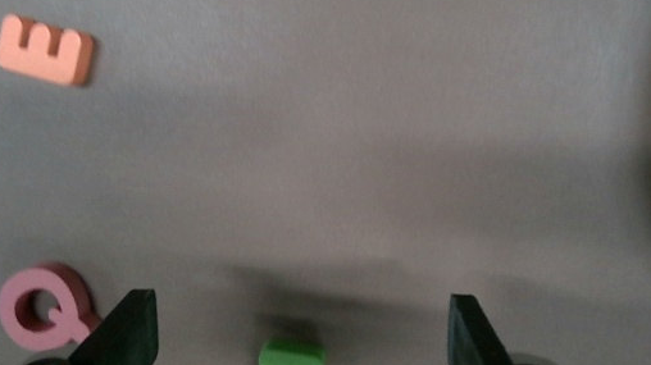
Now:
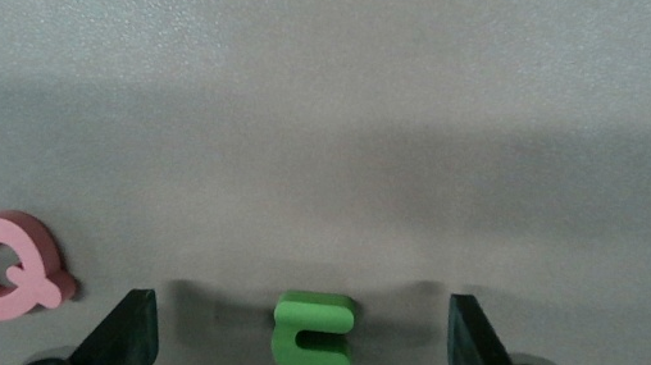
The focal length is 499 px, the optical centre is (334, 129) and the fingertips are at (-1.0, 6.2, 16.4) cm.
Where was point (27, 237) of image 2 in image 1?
[64, 285]
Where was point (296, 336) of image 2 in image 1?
out of view
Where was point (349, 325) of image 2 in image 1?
out of view
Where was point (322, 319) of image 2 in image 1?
out of view
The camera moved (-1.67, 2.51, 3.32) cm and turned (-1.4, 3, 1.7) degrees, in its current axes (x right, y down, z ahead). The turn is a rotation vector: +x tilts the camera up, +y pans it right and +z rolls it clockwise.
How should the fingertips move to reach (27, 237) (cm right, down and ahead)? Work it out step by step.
Same point in image 1: (64, 285)
Lens distortion: small
With the camera's turn undone = (64, 285) rotated by (1.4, -3, -1.7) degrees = (36, 285)
Parallax in y = 285 - 237 = 48 px
Pixels from centre = 285 - 129 = 156 px
Depth = (focal length × move down - pixels from centre × move ahead) / parallax = (499 × 2.51 - 156 × 3.32) / 48 = (1252.49 - 517.92) / 48 = 734.57 / 48 = 15.3 cm
Right of the camera = (x - centre x) × depth / focal length = (27 - 334) × 15.3 / 499 = -9.4 cm
Down from the camera = (y - centre y) × depth / focal length = (237 - 129) × 15.3 / 499 = 3.3 cm
Offset = (right, down, depth) - fingertips = (-9.4, 3.3, 15.3) - (-1.0, 6.2, 16.4) = (-8.4, -2.9, -1.1) cm
Between the fingers? no
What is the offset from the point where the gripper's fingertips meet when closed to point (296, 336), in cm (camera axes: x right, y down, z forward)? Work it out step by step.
Same point in image 1: out of view, so can't triangulate
Estimated depth ≈ 15.0 cm
Right of the camera = (x - centre x) × depth / focal length = (296 - 334) × 15.0 / 499 = -1.1 cm
Down from the camera = (y - centre y) × depth / focal length = (336 - 129) × 15.0 / 499 = 6.2 cm
Offset = (right, down, depth) - fingertips = (-1.1, 6.2, 15.0) - (-1.0, 6.2, 16.4) = (-0.1, 0.0, -1.4) cm
Between the fingers? yes
